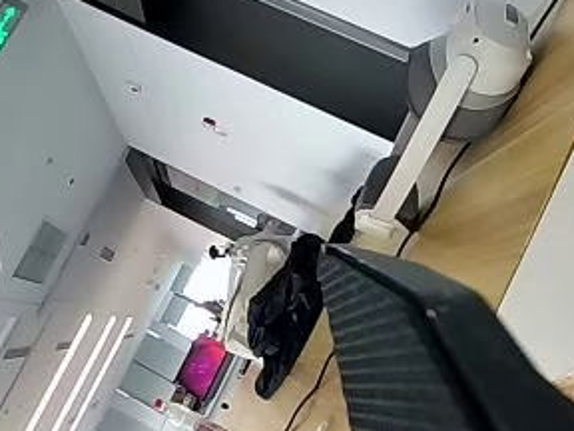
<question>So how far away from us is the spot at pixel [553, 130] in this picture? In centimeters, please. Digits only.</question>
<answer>52.7</answer>
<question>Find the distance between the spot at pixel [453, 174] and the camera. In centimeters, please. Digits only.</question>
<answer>73.7</answer>
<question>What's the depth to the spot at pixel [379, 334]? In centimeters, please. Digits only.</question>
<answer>8.4</answer>
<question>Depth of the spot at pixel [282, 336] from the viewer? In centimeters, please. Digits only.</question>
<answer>127.8</answer>
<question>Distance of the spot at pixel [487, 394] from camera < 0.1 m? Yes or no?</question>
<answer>Yes.</answer>
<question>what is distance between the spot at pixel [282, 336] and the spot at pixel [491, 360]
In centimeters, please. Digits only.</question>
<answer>123.3</answer>
